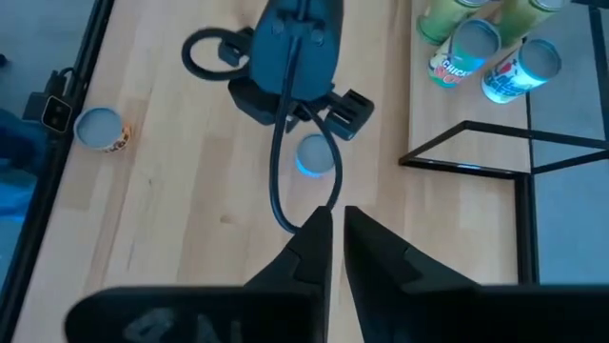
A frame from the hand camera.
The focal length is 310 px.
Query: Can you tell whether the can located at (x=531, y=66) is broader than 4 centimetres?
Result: Yes
